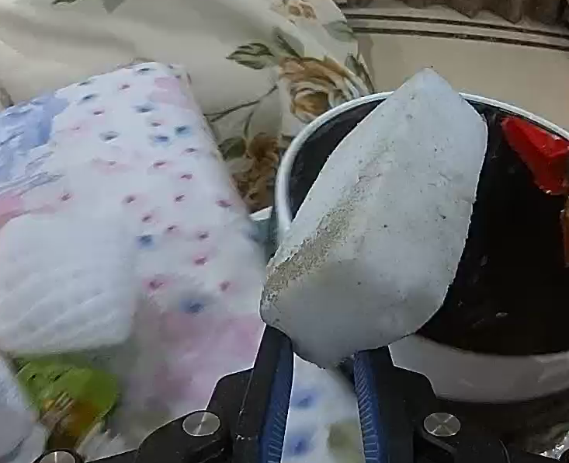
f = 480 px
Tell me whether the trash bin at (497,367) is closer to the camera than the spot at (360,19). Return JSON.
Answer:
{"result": true}
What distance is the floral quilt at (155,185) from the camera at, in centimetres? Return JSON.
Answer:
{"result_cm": 28.1}
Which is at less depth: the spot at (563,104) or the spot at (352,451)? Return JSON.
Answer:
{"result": "spot at (352,451)"}
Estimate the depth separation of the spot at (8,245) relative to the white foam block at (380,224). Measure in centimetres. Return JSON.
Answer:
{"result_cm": 6.4}
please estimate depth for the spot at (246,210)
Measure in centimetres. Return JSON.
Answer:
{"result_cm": 27.7}
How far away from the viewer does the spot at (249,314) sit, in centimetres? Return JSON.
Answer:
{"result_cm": 21.7}
